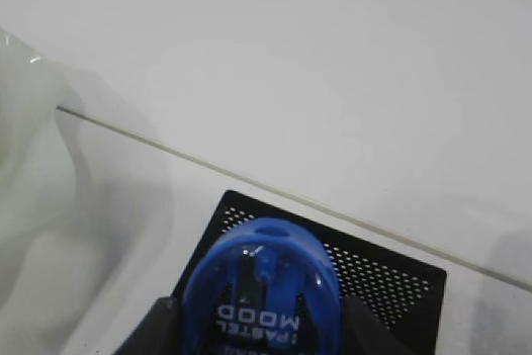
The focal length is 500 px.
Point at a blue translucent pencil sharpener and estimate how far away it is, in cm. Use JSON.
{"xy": [263, 293], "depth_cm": 10.7}
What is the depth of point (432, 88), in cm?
36.7
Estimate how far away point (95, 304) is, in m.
0.240
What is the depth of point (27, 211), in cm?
26.2
